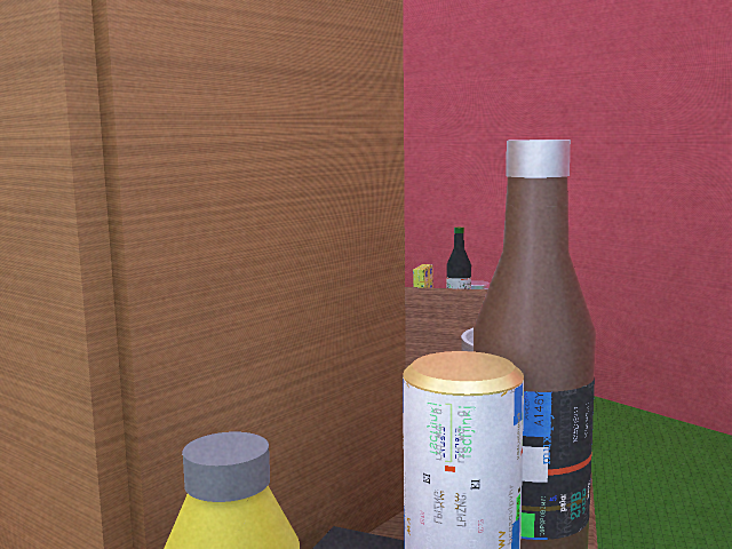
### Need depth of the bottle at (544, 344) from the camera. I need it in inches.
About 14.2 inches.

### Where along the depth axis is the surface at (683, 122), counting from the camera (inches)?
About 106.4 inches.

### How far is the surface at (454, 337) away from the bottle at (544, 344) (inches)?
About 21.4 inches.

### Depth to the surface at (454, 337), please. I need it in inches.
About 35.5 inches.

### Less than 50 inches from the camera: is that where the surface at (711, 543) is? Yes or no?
No.

